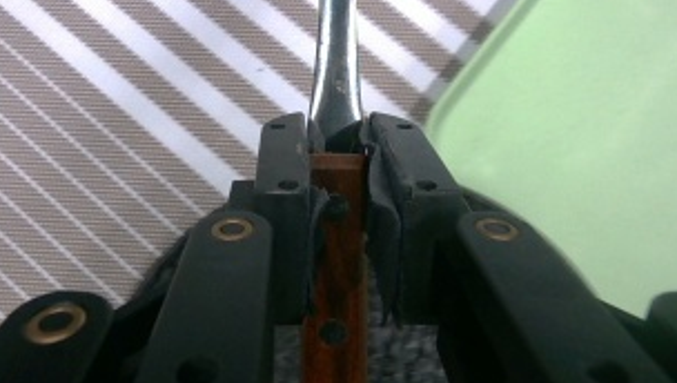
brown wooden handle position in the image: column 339, row 277
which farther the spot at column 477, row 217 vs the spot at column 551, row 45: the spot at column 551, row 45
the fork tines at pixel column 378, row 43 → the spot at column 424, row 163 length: no fork tines visible
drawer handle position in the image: not in frame
